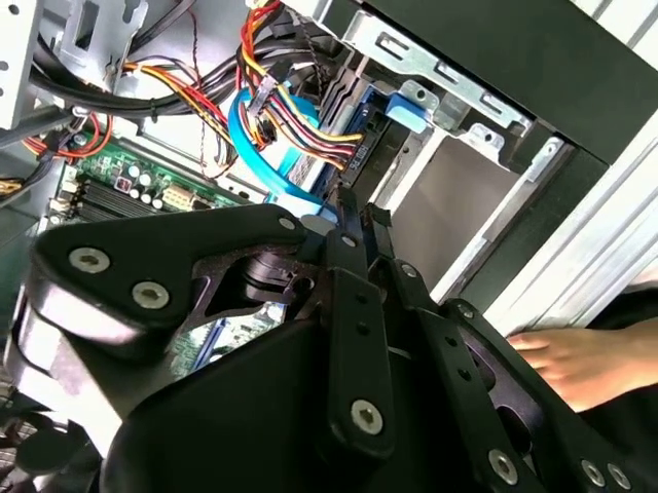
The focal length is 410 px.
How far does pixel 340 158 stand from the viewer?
0.579 feet

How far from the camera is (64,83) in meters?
0.213

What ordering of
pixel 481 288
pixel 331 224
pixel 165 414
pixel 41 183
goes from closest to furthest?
1. pixel 165 414
2. pixel 331 224
3. pixel 481 288
4. pixel 41 183

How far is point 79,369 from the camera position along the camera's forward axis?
6.5cm

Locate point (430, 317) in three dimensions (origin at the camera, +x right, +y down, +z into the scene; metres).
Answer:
(0.026, 0.018, 0.101)

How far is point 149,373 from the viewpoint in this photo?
0.069 m

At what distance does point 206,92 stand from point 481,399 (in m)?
0.238

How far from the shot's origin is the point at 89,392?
64 mm

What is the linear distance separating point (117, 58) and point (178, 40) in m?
0.058

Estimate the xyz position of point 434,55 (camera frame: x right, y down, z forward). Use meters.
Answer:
(0.040, -0.070, 0.150)

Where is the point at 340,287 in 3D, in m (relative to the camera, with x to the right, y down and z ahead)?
(0.003, 0.010, 0.093)

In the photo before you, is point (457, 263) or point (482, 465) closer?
point (482, 465)

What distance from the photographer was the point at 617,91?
156 millimetres

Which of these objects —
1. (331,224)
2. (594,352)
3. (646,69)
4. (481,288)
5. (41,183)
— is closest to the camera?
(331,224)

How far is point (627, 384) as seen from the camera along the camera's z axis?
0.415 metres

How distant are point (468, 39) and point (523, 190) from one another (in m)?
0.070

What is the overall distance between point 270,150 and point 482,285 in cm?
20.1

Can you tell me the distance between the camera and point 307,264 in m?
0.112

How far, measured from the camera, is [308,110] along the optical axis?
222mm

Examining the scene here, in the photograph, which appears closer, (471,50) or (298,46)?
(471,50)

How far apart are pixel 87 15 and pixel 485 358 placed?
0.270 meters

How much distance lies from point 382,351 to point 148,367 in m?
0.043

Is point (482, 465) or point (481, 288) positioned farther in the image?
point (481, 288)
